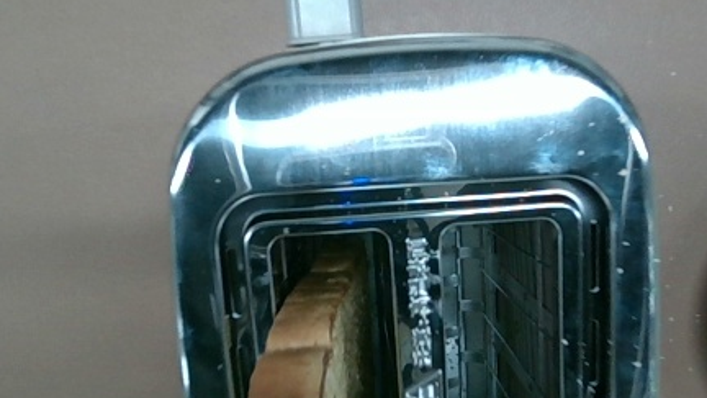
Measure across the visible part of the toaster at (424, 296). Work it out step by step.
True size ≈ 14.7 cm
Edge pixels: (177, 301), (655, 292)
Size in pixels = √((655 - 177)² + (301 - 292)²) = 478 px
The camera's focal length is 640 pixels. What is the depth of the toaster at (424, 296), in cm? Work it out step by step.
Distance from the camera = focal length × true size / size in pixels = 640 × 14.7 / 478 = 19.7 cm
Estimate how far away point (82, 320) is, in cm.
37.6
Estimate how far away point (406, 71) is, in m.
0.183
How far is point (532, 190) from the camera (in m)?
0.189
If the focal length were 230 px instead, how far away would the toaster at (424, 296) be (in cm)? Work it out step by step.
Distance from the camera = focal length × true size / size in pixels = 230 × 14.7 / 478 = 7.1 cm
